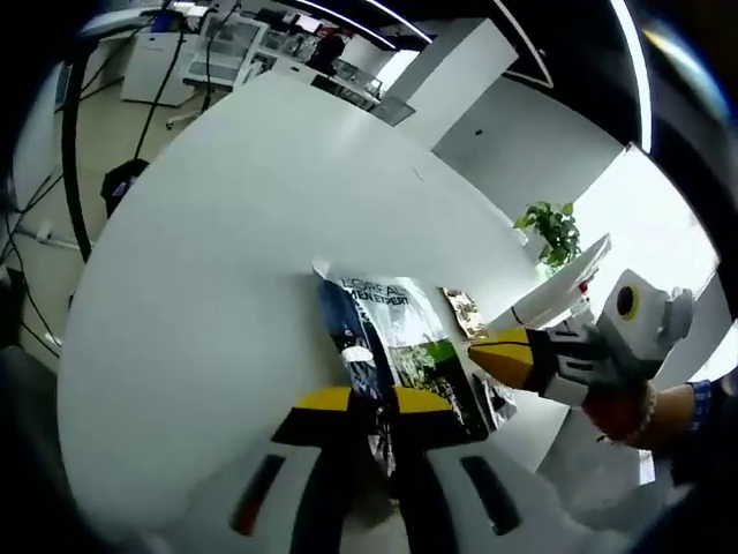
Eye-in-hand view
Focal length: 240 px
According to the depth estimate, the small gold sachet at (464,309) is 25.2 cm from the camera.
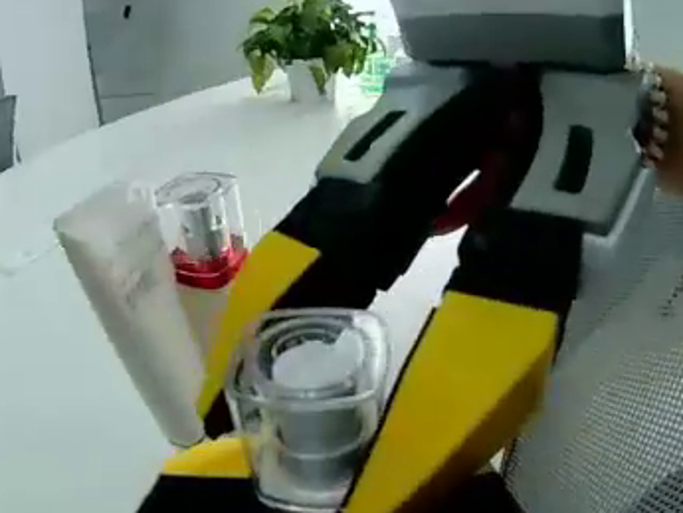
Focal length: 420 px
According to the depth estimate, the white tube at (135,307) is 16.5 cm from the camera.
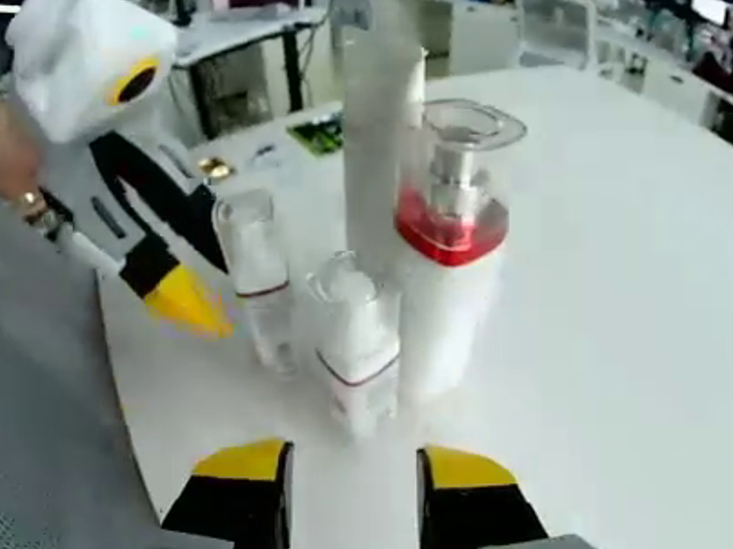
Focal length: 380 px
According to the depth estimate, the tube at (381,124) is 14.9 cm from the camera.
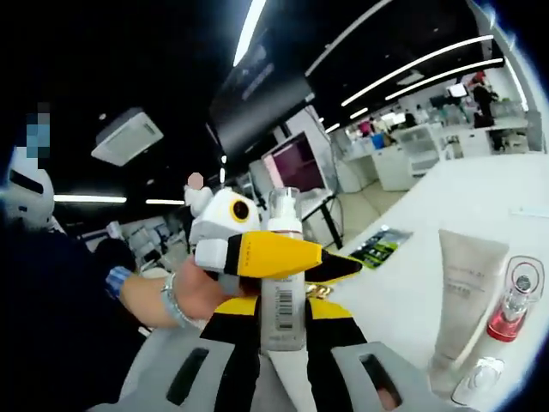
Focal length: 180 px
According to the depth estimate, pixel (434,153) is 130.3 cm from the camera.
